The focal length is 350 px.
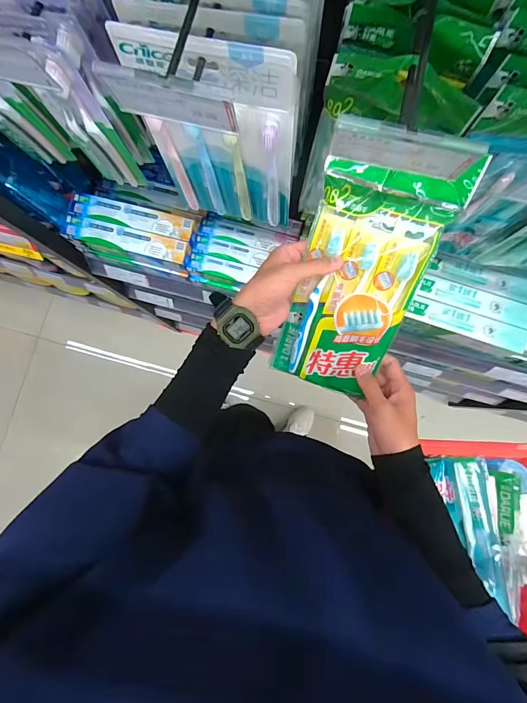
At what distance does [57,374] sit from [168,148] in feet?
4.684

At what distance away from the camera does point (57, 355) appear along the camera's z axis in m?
1.534

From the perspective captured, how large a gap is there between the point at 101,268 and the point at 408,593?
2.470ft

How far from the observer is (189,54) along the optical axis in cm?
29.3

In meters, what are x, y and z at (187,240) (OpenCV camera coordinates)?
(-0.137, -0.200, 0.630)

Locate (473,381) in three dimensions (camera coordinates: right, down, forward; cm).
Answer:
(53.8, 7.7, 89.2)

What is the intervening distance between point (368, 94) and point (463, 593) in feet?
1.629

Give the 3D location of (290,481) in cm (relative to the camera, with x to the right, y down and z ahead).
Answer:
(3.2, 15.2, 40.6)

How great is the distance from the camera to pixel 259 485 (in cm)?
39.0

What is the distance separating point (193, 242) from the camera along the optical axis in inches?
25.24

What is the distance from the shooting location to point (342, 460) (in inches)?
21.09

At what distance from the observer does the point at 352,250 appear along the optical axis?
37.1 cm

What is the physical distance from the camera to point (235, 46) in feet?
0.919

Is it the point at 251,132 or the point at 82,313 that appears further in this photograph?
the point at 82,313

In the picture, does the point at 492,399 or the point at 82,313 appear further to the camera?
the point at 82,313

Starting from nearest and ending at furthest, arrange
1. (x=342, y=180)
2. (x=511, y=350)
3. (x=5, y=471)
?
1. (x=342, y=180)
2. (x=511, y=350)
3. (x=5, y=471)

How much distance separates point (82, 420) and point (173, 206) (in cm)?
125.9

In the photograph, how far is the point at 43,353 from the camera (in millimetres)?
1502

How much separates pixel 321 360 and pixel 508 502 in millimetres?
362

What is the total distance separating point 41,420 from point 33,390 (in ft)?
0.437

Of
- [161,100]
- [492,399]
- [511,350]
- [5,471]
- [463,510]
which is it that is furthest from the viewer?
[5,471]

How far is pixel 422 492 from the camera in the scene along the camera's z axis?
37.1 centimetres

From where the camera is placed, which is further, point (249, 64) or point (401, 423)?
point (401, 423)
